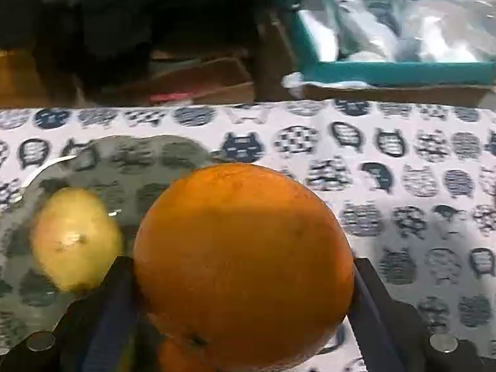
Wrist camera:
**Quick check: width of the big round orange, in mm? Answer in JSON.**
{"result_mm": 55}

